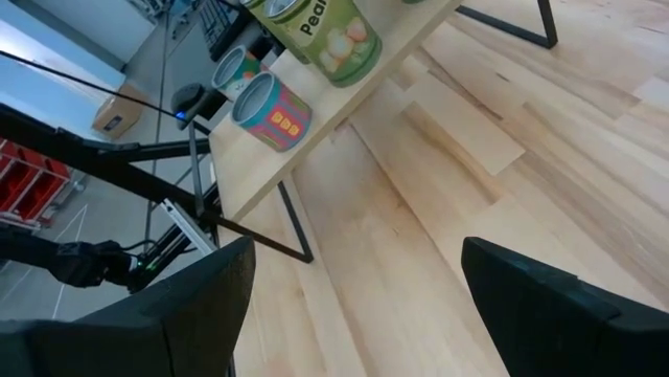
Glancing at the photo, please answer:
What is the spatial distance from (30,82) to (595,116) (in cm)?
548.7

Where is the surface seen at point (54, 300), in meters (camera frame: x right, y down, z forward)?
(-2.895, 1.134, 3.527)

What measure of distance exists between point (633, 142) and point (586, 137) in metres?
0.035

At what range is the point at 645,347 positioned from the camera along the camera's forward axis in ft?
0.173

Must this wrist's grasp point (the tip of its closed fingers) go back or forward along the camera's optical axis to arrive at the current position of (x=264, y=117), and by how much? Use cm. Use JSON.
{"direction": "forward", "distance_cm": 22.1}

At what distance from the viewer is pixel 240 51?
0.421 m

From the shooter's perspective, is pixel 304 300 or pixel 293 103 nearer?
pixel 293 103

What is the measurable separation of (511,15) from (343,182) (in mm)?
319

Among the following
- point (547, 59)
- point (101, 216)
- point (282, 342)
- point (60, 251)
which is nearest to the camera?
point (547, 59)

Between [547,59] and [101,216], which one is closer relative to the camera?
[547,59]

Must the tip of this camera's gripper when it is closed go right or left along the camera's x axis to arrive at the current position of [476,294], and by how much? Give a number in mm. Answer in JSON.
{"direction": "right", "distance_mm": 32}

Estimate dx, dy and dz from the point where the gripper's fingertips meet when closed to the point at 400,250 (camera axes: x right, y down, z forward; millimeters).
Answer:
(70, 51, 289)

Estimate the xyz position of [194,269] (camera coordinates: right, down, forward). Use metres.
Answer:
(-0.032, 0.018, 0.080)

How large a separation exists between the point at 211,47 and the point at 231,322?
3.180 ft

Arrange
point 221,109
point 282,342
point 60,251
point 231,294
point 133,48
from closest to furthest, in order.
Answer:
point 231,294
point 282,342
point 60,251
point 221,109
point 133,48

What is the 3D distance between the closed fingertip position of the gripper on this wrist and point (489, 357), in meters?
0.260

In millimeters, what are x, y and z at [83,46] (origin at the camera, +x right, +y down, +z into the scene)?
(-3498, -2034, 4744)

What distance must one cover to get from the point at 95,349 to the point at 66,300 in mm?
4272

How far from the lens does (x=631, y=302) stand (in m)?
0.065

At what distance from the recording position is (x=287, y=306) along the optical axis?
469 mm

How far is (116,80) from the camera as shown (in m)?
4.893

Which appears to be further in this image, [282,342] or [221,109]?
[221,109]

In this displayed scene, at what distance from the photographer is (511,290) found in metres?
0.084

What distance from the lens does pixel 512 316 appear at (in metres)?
0.084

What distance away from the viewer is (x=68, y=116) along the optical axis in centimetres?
422.7

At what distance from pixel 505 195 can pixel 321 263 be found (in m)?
0.243

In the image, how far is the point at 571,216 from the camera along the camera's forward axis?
305 millimetres
